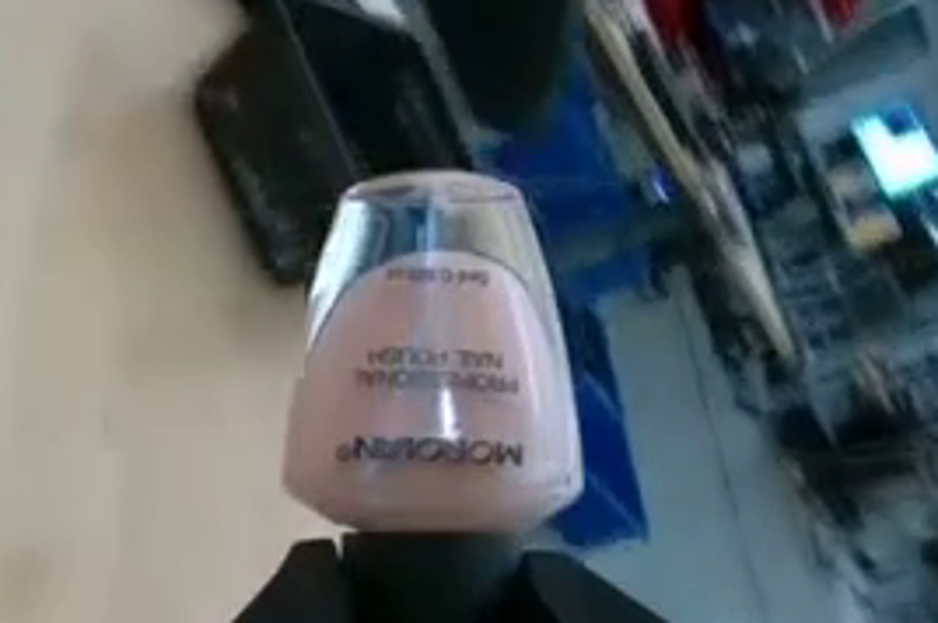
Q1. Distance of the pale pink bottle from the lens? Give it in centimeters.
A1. about 9.5 cm

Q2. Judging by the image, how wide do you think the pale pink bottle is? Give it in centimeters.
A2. about 2.3 cm

